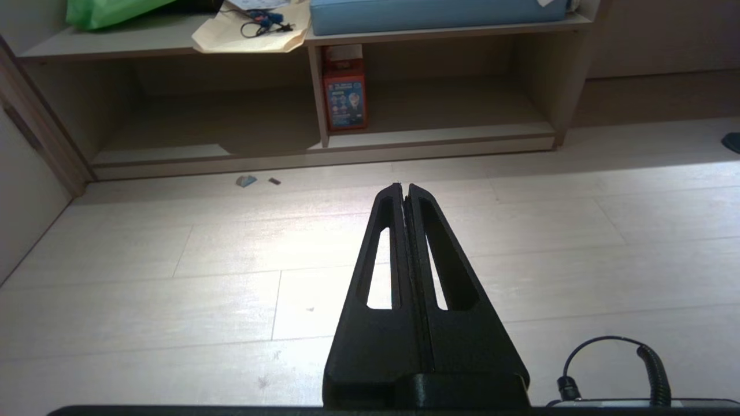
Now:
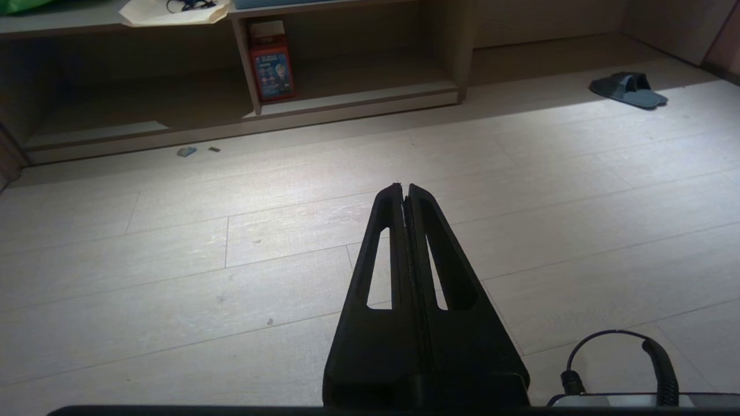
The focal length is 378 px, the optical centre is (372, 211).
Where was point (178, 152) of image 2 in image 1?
[237, 181]
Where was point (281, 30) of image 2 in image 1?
[359, 54]
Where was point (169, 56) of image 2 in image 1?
[240, 72]
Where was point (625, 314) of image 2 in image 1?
out of view
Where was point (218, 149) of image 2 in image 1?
[279, 181]
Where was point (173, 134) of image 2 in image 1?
[234, 161]
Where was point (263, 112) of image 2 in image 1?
[331, 144]
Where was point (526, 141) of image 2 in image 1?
[639, 210]
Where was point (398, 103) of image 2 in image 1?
[482, 145]
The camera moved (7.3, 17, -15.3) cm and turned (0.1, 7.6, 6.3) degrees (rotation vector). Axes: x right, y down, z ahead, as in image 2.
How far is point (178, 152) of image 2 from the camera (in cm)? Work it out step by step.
Same point in image 1: (237, 181)
Lens distortion: small
Without the rotation = (237, 181) rotated by (-0.1, -7.6, -6.3) degrees = (175, 199)
Shift in y = 199 − 152 = 47 px
Pixels from centre = 199 − 211 = -12 px
Depth = (focal length × move down − pixels from centre × move ahead) ÷ shift = (378 × 17 − (-12) × (-15.3)) ÷ 47 = (6426 − 183.6) ÷ 47 = 6242.4 ÷ 47 = 132.8 cm
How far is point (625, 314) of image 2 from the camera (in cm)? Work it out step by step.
Same point in image 1: out of view, so can't triangulate
Estimated depth ≈ 83.0 cm
